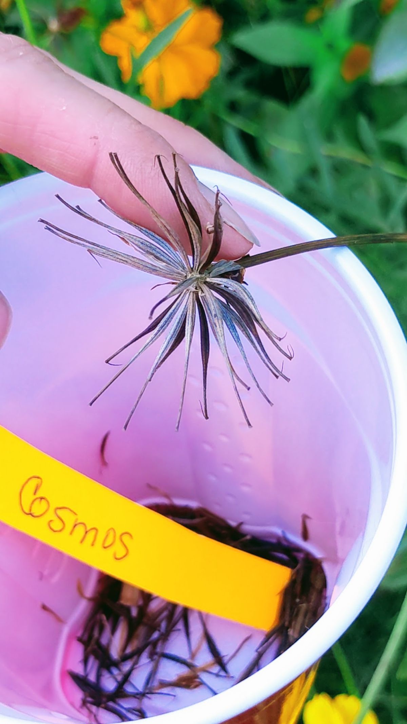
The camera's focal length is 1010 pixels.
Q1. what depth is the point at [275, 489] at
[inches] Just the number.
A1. 17.1

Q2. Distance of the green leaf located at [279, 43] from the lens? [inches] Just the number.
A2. 18.1

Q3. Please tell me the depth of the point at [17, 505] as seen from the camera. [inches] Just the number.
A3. 14.2

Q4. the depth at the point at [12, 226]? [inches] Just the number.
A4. 14.5

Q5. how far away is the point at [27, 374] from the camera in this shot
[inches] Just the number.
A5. 15.8

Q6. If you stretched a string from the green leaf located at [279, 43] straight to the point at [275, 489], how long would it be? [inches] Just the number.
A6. 7.9

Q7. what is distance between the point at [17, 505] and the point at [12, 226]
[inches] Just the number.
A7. 4.0

